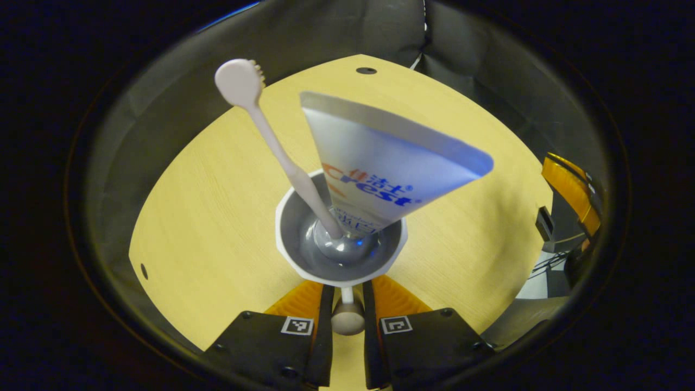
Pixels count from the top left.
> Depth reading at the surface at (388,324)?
6.1 centimeters from the camera.
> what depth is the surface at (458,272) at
Around 19.7 centimeters.
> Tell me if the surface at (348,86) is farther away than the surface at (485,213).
yes
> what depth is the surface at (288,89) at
Its depth is about 31.5 centimeters.
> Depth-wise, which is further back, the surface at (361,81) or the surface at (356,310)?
The surface at (361,81), it's more distant.
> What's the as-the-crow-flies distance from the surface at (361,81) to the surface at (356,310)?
Approximately 45.8 centimeters.
